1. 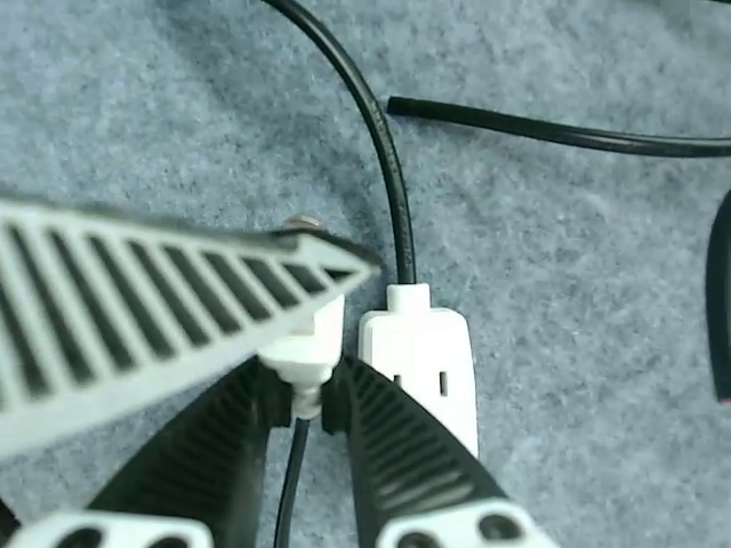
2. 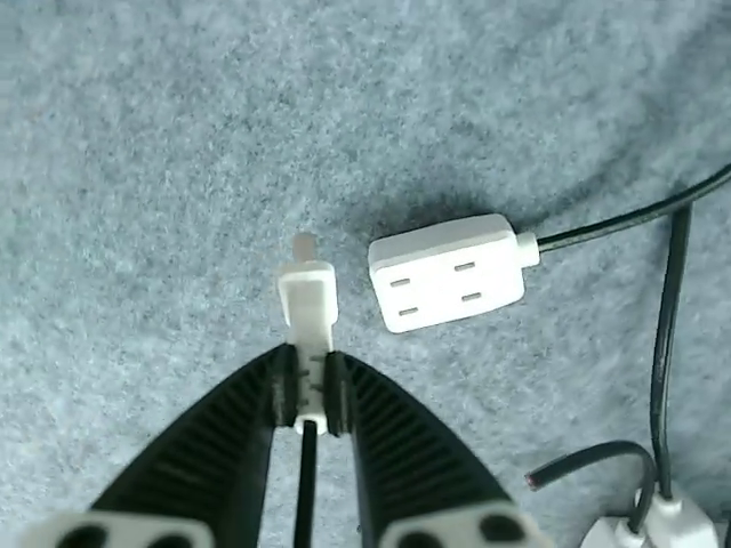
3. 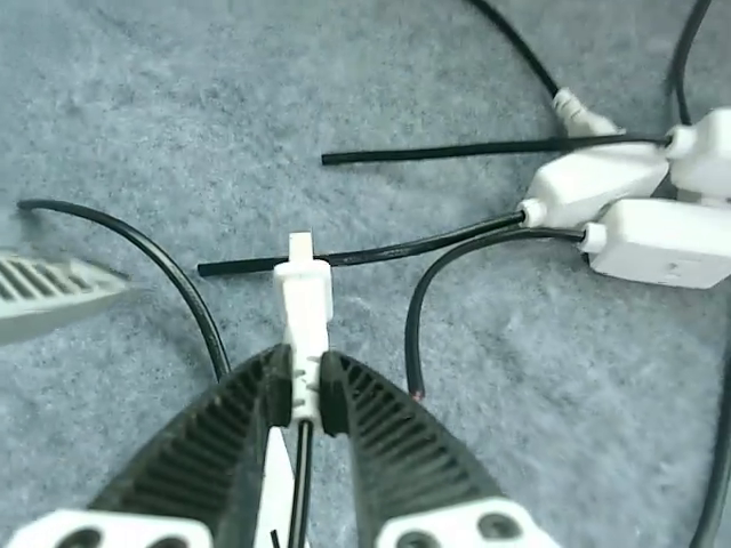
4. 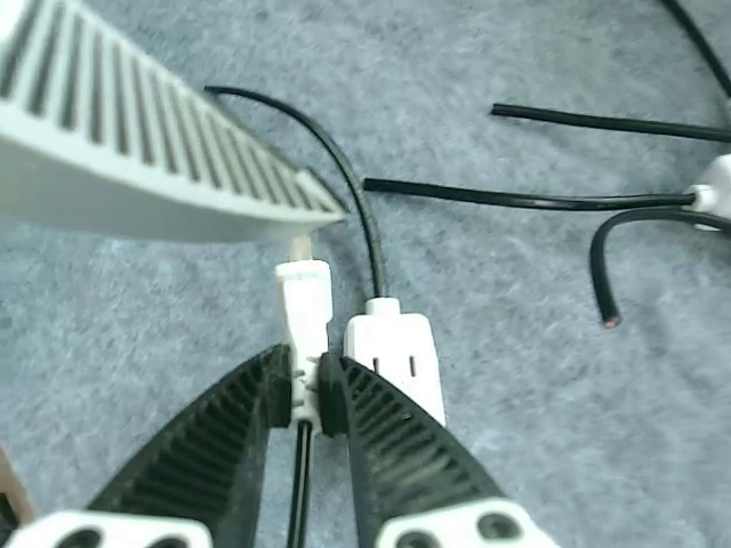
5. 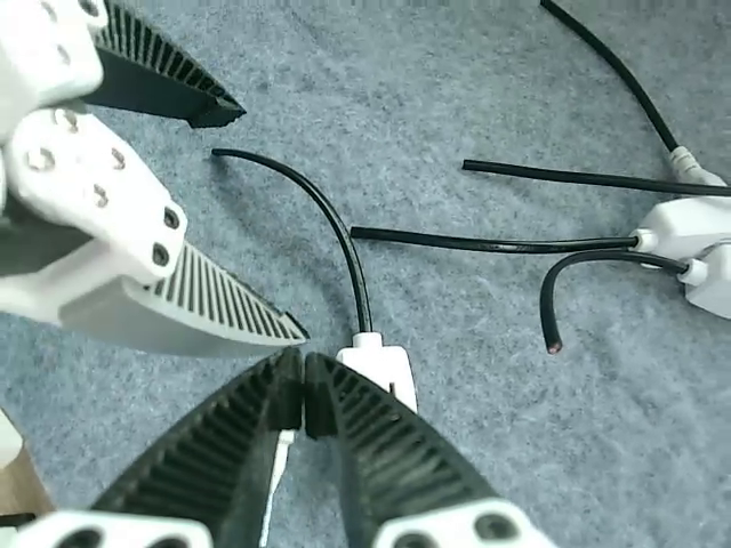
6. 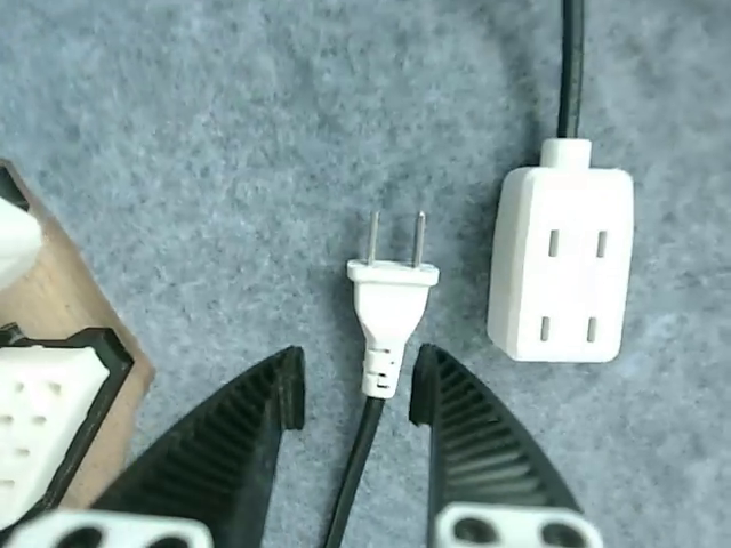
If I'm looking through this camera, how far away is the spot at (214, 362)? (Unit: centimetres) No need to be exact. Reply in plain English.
I'd say 16 centimeters.
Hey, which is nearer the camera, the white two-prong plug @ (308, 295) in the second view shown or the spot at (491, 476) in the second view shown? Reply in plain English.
It looks like the spot at (491, 476) in the second view shown is nearer.
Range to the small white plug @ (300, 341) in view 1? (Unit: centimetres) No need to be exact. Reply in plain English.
Around 12 centimeters.
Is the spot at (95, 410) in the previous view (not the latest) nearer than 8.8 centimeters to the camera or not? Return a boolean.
False
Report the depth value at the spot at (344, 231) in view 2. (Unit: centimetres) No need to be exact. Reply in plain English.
Around 20 centimeters.
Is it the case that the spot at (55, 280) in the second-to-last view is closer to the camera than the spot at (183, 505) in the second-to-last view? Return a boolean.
False
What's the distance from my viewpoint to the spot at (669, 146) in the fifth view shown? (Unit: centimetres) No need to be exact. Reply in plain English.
Approximately 30 centimeters.
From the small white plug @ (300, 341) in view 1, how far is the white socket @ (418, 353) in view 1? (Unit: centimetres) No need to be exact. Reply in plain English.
Estimated: 4 centimeters.
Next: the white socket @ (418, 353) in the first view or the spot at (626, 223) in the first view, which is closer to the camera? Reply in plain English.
The white socket @ (418, 353) in the first view is closest.
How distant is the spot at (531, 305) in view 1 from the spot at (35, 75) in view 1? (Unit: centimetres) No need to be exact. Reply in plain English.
It's about 18 centimeters.
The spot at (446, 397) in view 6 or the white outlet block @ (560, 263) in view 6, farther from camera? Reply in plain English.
The white outlet block @ (560, 263) in view 6 is further.
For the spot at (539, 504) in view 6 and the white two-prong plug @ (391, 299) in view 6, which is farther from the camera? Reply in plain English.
The white two-prong plug @ (391, 299) in view 6 is deeper.
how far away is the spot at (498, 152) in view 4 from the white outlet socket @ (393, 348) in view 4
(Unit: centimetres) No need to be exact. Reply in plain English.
Looks like 12 centimeters.
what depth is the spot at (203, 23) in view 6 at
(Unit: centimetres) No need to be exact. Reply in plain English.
Somewhere near 15 centimeters.
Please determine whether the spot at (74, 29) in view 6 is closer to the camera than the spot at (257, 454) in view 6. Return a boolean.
False
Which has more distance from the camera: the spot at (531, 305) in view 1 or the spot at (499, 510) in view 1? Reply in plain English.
Looks like the spot at (531, 305) in view 1.
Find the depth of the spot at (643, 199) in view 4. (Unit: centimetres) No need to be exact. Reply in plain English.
The depth is 21 centimeters.
